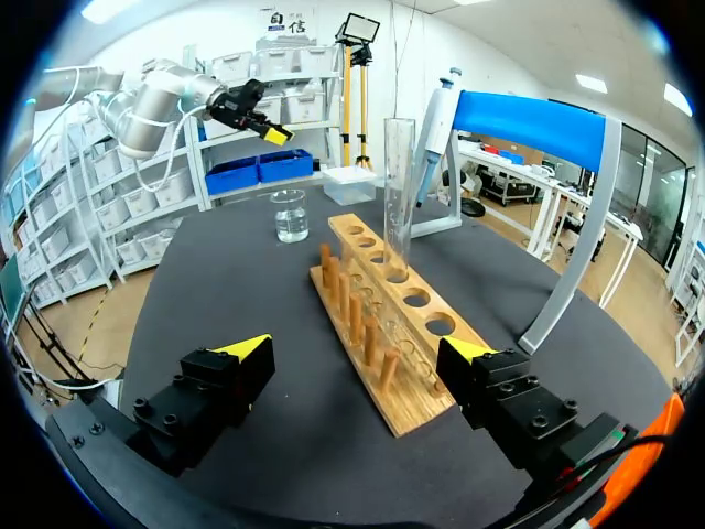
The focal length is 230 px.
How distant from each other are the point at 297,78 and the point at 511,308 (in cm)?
186.9

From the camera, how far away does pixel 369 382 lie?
0.18 metres

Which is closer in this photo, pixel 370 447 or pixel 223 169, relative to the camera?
pixel 370 447

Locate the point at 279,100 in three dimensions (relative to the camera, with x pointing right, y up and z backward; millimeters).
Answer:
(-540, 1082, -1283)

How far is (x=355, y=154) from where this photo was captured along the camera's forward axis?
228.9 centimetres

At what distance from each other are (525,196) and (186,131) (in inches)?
162.14

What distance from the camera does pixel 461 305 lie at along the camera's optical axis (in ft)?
0.90

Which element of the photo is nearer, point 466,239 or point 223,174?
point 466,239

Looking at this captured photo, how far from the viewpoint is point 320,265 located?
353mm

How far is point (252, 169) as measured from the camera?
148.8 cm

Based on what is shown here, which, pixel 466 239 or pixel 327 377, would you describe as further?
pixel 466 239

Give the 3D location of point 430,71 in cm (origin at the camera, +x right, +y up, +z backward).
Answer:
(90.1, 229.2, -208.2)

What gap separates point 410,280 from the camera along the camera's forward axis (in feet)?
0.61

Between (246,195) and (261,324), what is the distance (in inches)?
79.94

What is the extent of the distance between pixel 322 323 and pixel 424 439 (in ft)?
0.55

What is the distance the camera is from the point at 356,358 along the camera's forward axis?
20.4cm

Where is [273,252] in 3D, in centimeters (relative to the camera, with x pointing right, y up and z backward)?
(-14.4, 0.7, -38.4)

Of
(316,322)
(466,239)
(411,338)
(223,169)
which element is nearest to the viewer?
(411,338)

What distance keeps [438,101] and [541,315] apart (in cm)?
30.3

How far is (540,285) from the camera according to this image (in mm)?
290

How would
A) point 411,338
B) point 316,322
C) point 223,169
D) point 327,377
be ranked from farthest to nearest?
point 223,169 > point 316,322 > point 411,338 > point 327,377

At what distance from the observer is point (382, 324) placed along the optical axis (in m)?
0.23

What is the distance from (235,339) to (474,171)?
348.6 centimetres
